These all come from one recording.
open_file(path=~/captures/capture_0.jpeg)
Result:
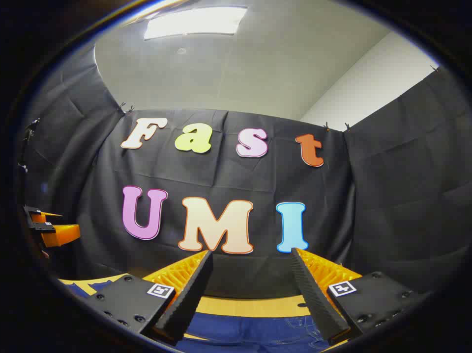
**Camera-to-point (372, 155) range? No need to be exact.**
Around 74 cm

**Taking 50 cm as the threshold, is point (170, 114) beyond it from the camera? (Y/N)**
Y

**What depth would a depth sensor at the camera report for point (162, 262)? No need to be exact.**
Around 67 cm

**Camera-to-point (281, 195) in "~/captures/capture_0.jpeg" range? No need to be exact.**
Around 79 cm

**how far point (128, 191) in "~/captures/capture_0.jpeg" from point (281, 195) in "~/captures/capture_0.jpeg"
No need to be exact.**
Around 83 cm

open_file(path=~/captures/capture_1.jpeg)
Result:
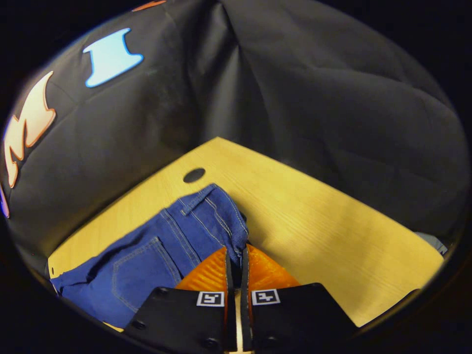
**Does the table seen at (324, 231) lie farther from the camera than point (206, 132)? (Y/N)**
N

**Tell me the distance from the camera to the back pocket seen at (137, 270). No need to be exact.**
Around 15 cm

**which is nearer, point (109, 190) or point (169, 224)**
Point (169, 224)

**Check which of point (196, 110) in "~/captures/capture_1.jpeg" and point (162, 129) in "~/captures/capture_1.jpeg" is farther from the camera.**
Point (196, 110) in "~/captures/capture_1.jpeg"

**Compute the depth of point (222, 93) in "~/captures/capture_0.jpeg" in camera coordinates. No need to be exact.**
Around 200 cm

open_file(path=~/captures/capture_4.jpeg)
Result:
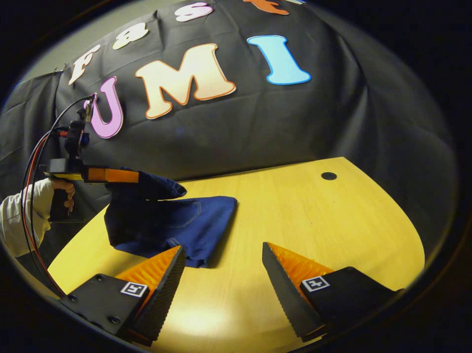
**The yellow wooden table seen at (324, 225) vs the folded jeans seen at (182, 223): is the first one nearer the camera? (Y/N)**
Y

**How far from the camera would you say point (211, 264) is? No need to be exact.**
Around 26 cm

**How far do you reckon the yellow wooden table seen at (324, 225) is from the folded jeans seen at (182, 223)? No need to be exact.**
Around 33 cm

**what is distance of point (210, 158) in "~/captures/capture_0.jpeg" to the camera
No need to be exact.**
Around 86 cm

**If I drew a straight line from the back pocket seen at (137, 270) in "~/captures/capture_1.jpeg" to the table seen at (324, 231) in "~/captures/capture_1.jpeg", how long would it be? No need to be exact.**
Around 25 cm

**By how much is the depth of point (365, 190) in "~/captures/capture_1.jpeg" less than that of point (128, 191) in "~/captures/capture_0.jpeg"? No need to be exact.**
23 cm

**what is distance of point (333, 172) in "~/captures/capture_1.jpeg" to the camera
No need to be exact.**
Around 57 cm

